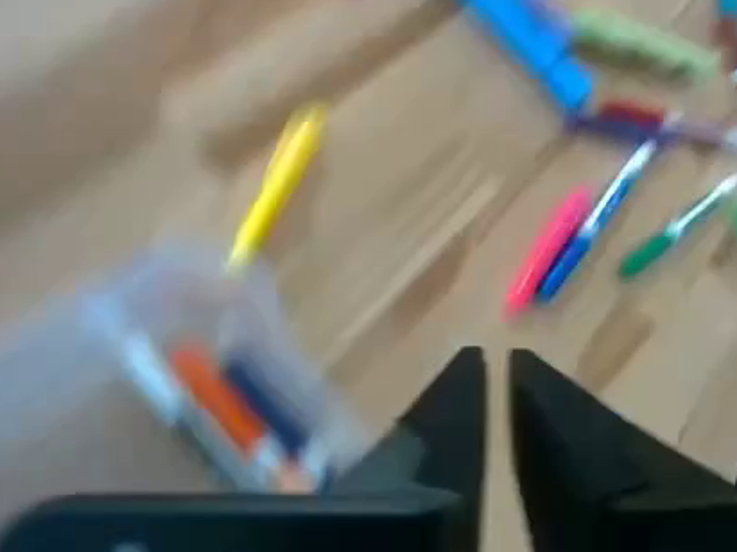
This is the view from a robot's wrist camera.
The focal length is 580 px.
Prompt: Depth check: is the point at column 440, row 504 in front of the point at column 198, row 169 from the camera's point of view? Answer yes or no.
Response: yes

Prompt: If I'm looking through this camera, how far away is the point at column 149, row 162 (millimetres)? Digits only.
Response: 250

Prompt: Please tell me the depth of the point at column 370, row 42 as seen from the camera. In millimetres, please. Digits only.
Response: 298

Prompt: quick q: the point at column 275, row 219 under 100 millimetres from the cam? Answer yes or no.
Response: no

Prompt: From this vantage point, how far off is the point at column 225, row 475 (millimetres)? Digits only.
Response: 229

